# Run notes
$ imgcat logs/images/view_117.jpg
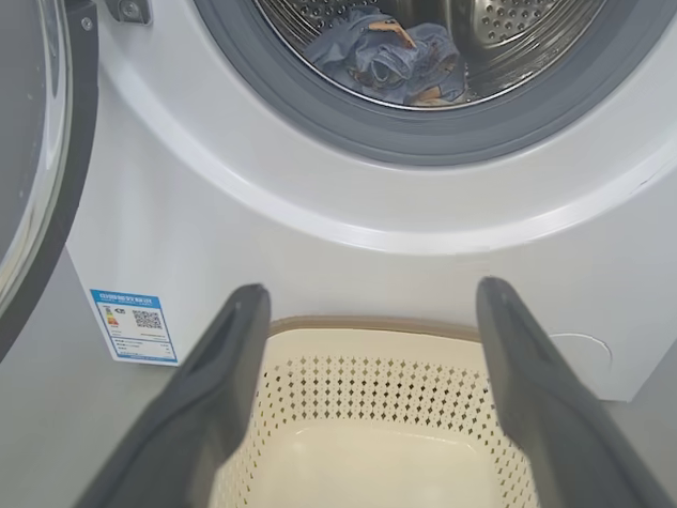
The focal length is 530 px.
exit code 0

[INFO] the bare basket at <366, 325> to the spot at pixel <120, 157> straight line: 236 mm
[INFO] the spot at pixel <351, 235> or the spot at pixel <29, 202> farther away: The spot at pixel <351, 235>
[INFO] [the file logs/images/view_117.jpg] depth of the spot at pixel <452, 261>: 412 mm
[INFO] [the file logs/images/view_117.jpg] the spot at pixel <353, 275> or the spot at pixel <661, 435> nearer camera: The spot at pixel <353, 275>
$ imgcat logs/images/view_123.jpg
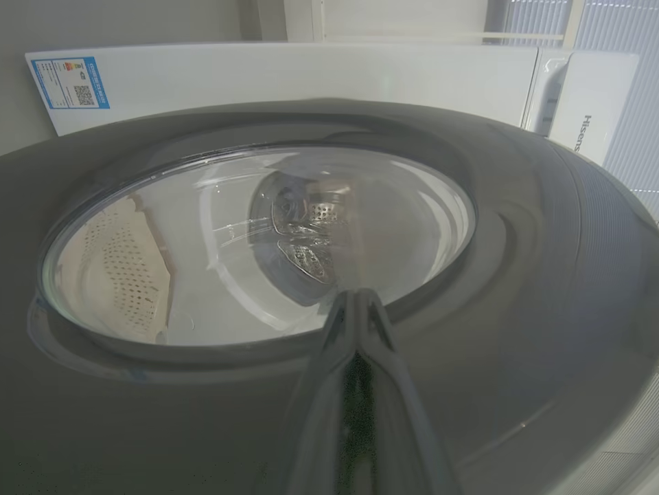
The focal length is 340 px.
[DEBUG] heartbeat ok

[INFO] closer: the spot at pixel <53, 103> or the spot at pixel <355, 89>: The spot at pixel <355, 89>
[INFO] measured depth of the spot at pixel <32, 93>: 458 mm
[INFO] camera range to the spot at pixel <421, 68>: 366 mm
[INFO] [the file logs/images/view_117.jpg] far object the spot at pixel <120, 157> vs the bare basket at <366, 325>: The bare basket at <366, 325>
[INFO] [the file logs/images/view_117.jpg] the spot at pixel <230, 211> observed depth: 399 mm
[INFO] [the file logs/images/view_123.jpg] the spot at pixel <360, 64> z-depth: 379 mm
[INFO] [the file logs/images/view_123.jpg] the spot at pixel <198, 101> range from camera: 431 mm
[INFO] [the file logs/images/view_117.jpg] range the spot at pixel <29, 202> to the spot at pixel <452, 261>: 291 mm
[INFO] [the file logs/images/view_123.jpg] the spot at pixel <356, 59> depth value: 378 mm
